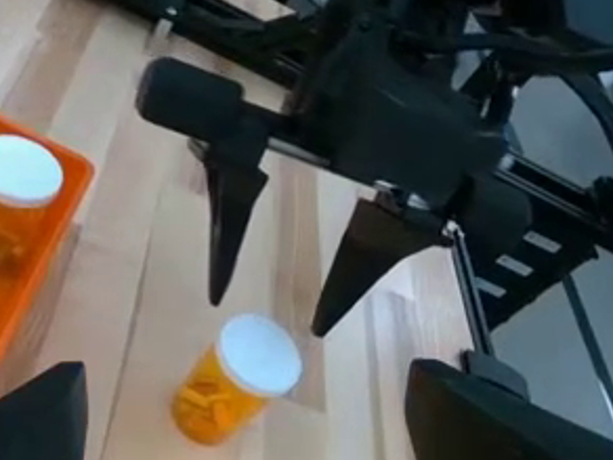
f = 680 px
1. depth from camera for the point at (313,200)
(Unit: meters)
0.583 m.
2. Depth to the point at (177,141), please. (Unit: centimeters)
53.3 cm.
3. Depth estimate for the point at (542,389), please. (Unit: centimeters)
219.5 cm.
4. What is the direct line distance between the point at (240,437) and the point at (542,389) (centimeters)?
200.3 cm.
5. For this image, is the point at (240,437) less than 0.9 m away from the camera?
Yes.
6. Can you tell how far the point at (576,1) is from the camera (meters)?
0.240 m.
